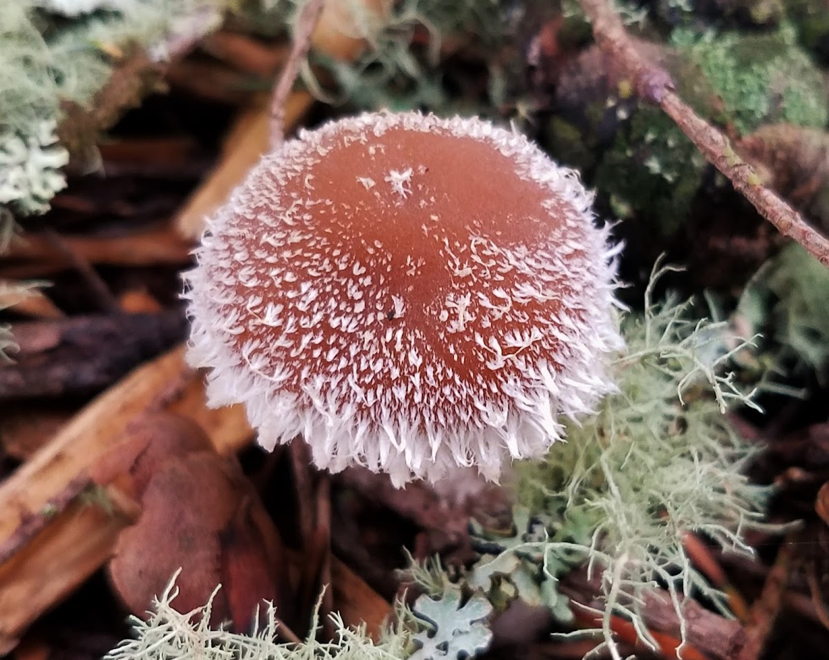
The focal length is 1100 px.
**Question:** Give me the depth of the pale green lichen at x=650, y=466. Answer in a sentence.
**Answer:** The depth is 0.12 metres.

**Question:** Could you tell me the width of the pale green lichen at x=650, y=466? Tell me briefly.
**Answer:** About 0.03 metres.

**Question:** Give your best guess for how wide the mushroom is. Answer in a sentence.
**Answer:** That'd be about 0.04 metres.

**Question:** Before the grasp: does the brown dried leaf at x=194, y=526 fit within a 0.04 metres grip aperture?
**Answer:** yes

